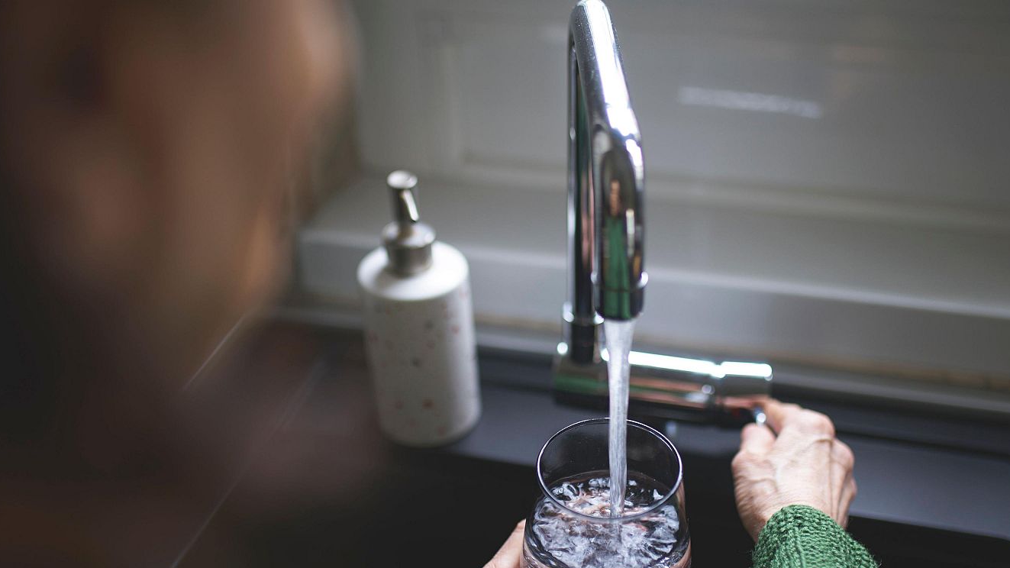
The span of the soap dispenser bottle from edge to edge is 2.6 in.
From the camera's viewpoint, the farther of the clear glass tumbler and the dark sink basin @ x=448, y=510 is the dark sink basin.
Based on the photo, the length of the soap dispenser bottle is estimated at 6.7 in.
